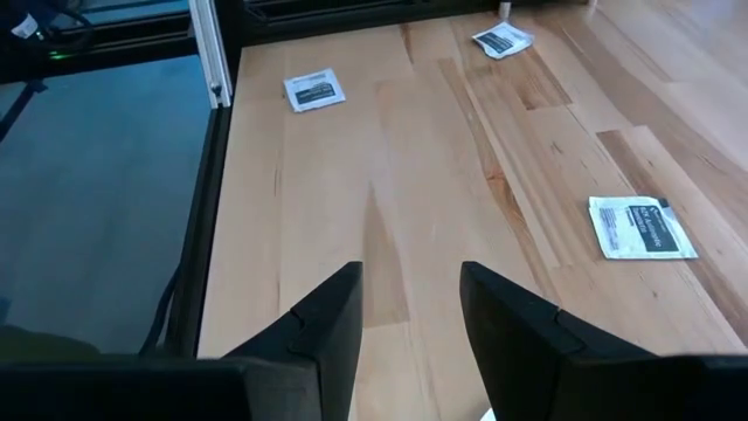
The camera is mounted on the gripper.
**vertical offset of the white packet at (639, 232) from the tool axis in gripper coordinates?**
1.9 in down

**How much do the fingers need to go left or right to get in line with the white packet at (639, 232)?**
6.5 in right

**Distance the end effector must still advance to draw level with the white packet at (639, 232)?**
5.4 in

